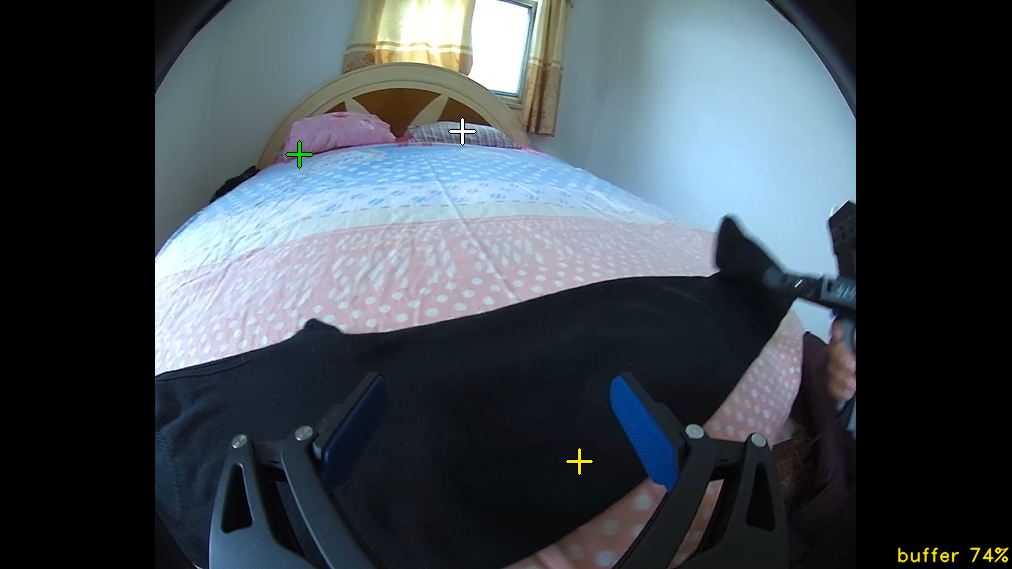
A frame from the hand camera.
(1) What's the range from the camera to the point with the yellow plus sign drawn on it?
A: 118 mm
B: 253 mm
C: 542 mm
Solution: A
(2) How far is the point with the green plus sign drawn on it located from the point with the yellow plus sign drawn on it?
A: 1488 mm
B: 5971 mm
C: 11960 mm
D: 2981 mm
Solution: A
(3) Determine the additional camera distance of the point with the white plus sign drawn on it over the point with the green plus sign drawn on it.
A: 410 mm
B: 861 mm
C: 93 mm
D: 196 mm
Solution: A
